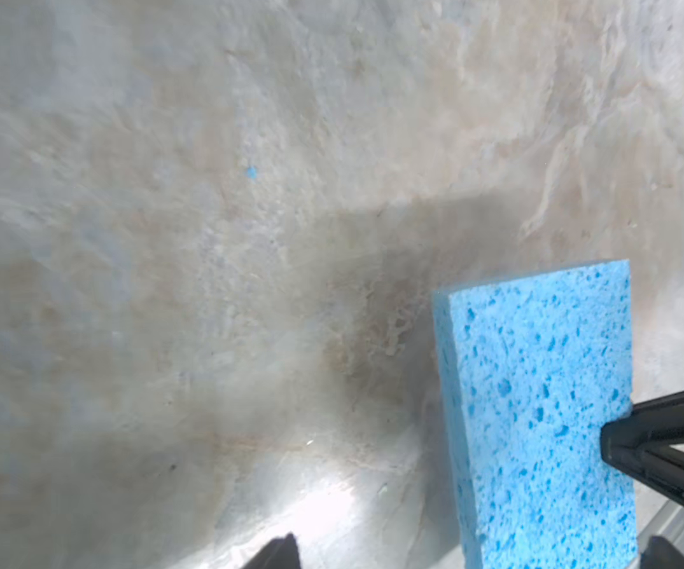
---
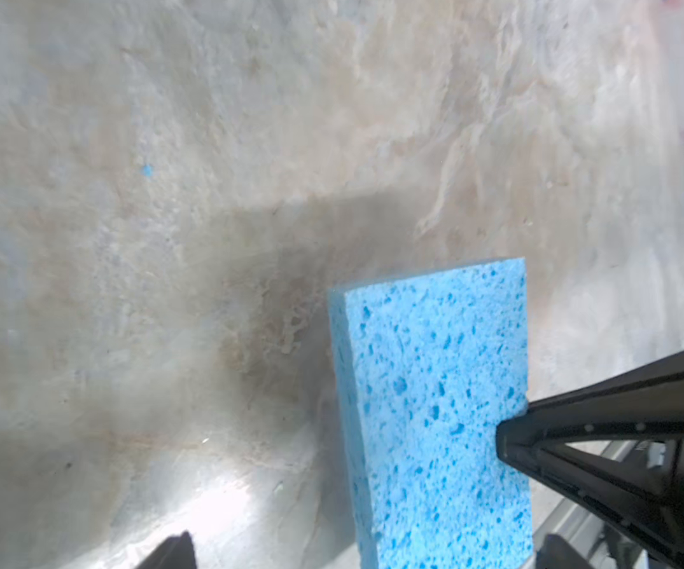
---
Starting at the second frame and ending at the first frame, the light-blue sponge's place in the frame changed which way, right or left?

right

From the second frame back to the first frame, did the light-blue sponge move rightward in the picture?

yes

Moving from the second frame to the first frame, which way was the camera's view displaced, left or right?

left

